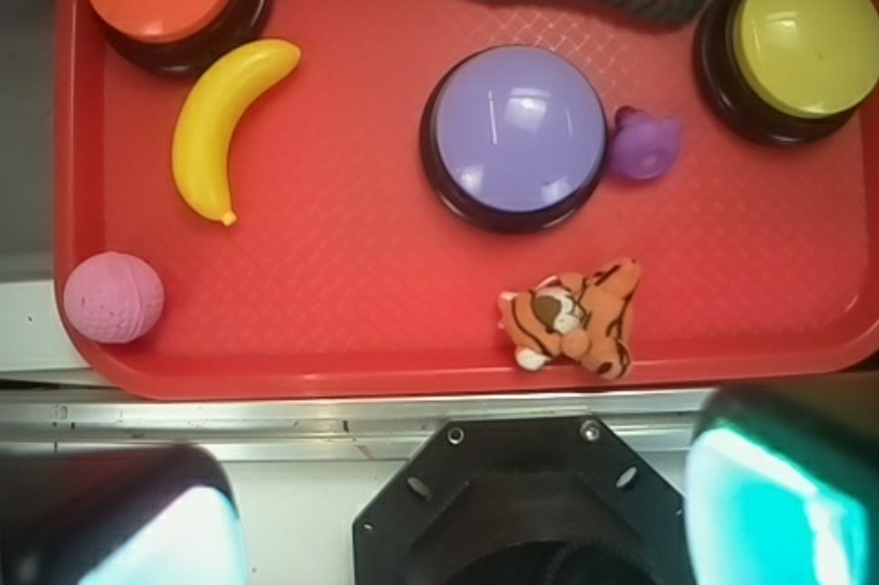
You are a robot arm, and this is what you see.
**Question:** Do you see a small pink dimpled ball anywhere?
**Answer:** yes

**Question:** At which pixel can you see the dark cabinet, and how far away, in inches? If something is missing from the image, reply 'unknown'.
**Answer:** unknown

**Question:** Find the red tray and give the pixel. If something is missing from the image, reply 'unknown'.
**Answer:** [338, 340]

